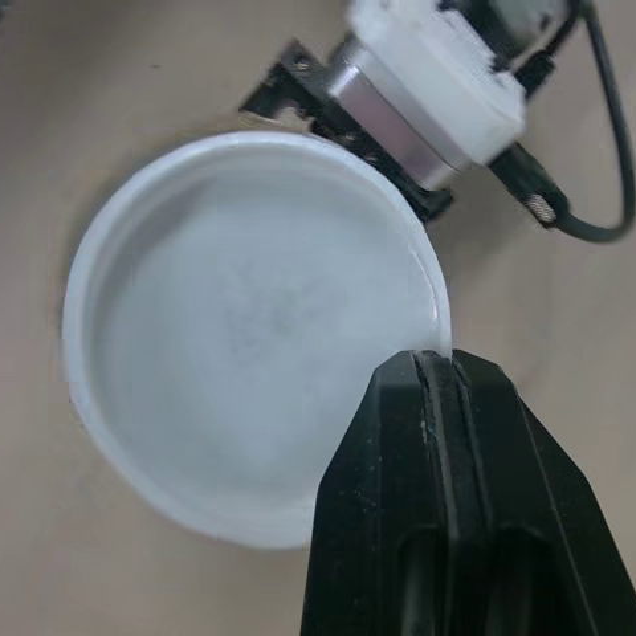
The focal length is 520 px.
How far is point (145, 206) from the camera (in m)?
0.09
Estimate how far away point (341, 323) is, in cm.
10.4
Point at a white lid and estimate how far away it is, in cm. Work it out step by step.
Position in the image: (247, 278)
Opposite edges: (126, 477), (364, 163)
Size in pixels = sqrt((364 - 126)^2 + (477 - 163)^2) = 394 px
Physical size ≈ 7.0 cm
Distance = focal length * physical size / size in pixels = 520 * 7.0 / 394 = 9.2 cm
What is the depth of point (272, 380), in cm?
10.4
